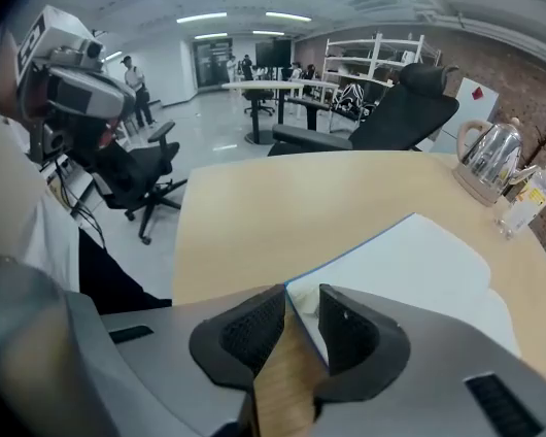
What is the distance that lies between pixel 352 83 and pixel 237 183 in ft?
8.988

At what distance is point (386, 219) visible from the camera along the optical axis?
16.7 cm

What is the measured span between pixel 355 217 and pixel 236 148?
2.079 m

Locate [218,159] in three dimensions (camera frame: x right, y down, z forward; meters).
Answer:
(-0.663, -0.701, 1.791)

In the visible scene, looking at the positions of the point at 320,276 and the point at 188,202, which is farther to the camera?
the point at 188,202

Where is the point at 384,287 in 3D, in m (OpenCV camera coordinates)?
(0.101, 0.066, 0.115)

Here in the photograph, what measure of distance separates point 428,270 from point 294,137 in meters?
0.392

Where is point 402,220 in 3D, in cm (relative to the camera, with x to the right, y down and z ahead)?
(17.2, 0.4, 16.6)

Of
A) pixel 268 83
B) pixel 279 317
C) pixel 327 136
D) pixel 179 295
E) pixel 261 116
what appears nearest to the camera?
pixel 279 317

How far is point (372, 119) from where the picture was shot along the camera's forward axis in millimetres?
622

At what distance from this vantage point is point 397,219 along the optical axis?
0.547 feet

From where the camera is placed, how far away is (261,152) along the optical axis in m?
1.869

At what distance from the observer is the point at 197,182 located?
21.9 centimetres

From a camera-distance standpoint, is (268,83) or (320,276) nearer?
(320,276)

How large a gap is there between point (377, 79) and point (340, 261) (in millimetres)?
3966

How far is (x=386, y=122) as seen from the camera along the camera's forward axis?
51.5 cm

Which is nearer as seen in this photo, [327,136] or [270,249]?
[270,249]

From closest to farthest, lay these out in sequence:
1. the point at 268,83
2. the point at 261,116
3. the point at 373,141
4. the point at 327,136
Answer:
1. the point at 327,136
2. the point at 373,141
3. the point at 268,83
4. the point at 261,116

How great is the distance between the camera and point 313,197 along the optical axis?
0.195 m

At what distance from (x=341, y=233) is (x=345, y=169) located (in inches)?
5.34

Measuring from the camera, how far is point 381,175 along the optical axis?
22.8 centimetres

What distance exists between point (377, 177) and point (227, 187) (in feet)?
0.794

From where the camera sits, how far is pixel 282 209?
0.182 metres
